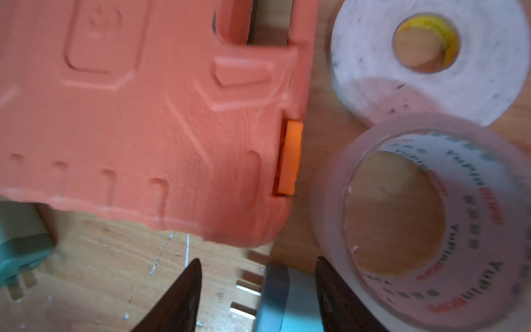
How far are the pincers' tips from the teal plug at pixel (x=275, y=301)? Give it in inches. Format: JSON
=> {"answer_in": 0.9}
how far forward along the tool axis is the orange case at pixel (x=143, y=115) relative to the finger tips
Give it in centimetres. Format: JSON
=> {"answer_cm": 2.6}
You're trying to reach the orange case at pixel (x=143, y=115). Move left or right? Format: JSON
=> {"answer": "left"}
